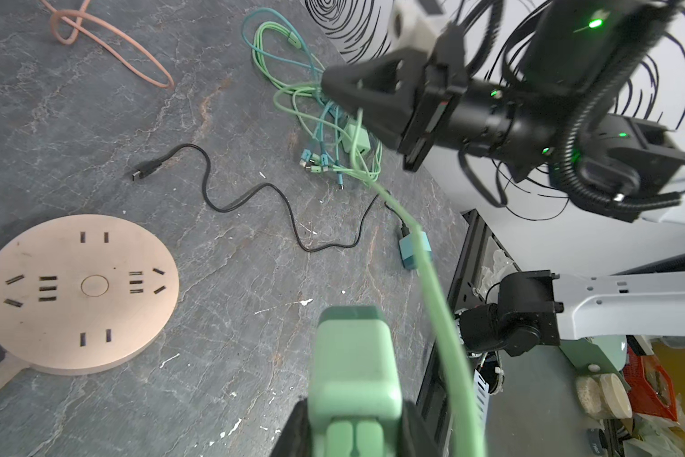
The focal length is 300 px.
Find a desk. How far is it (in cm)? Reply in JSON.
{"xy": [231, 388], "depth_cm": 25.7}
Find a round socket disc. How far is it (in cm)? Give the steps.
Location: (79, 290)
Endpoints: (68, 216), (89, 373)
Span in pixels = √((89 − 68)² + (373 − 216)²) = 158 px
True span ≈ 10.1 cm
Distance = focal length × true span ÷ span in pixels = 300 × 10.1 ÷ 158 = 19.2 cm
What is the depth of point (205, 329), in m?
0.26
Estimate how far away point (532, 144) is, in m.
0.25
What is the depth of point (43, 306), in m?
0.18
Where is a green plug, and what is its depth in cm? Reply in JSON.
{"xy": [354, 365], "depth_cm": 7.9}
